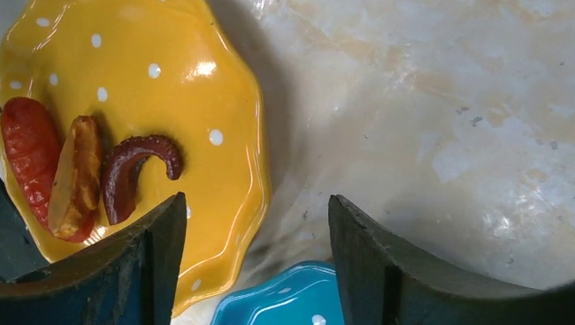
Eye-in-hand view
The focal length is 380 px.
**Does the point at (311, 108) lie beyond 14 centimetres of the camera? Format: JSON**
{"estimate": true}

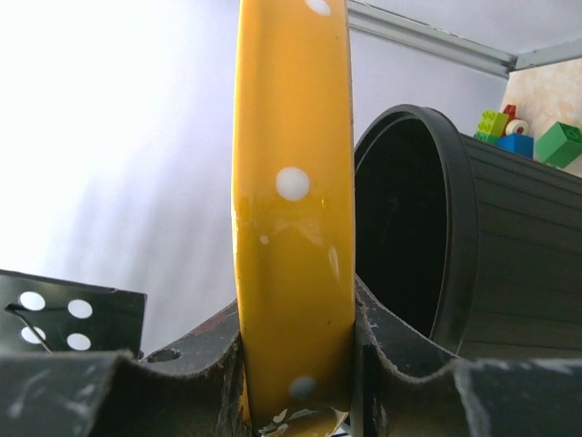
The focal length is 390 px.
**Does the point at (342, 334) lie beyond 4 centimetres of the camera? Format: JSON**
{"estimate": true}

